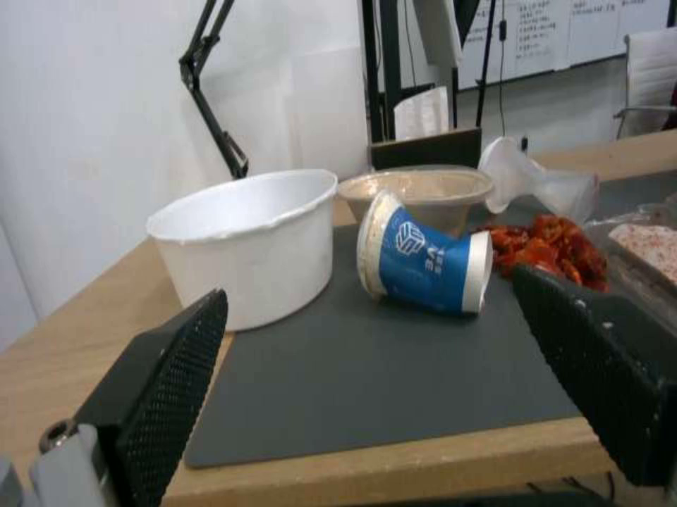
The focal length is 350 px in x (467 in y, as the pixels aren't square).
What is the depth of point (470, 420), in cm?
23.2
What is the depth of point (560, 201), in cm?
42.7
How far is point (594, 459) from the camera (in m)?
0.206
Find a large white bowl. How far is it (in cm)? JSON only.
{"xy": [247, 232], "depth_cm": 31.9}
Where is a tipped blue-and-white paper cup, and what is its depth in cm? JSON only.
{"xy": [423, 256], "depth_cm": 31.2}
